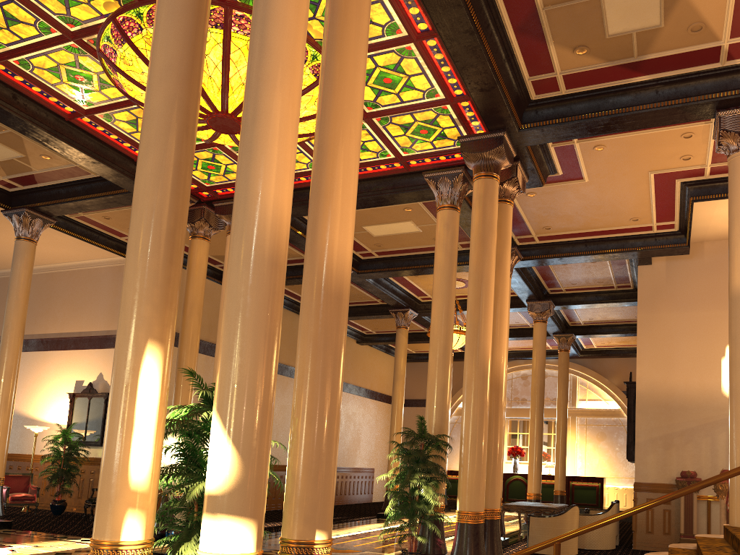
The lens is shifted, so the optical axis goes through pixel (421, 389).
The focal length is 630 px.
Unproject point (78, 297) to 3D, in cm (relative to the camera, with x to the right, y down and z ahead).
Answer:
(-879, -236, 1613)

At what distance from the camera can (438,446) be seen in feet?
27.8

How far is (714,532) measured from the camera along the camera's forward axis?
12.2 m

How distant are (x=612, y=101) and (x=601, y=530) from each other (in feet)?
25.4

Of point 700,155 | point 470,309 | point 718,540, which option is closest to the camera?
point 718,540

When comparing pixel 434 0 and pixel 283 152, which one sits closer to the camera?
pixel 283 152

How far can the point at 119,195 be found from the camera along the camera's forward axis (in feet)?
35.8

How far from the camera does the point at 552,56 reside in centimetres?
720

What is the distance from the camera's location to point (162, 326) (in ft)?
13.2

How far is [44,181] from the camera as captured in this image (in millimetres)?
11227

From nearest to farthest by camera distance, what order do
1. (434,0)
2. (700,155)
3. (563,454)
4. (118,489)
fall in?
(118,489) < (434,0) < (700,155) < (563,454)

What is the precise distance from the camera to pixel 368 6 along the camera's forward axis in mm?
4840

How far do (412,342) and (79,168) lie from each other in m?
13.4

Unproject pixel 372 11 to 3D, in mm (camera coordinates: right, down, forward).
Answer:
(-550, -3983, 6616)

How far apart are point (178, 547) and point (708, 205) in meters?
10.7

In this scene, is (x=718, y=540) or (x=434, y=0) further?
(x=718, y=540)

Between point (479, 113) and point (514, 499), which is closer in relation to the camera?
point (479, 113)

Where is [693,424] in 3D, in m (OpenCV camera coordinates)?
(5.48, 0.70, 12.56)

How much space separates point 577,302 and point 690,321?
4.15 metres

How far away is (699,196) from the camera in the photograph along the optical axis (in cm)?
1013

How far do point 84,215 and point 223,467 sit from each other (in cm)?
1147

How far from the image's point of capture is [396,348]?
58.6 feet

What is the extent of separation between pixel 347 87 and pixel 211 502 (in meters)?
3.14
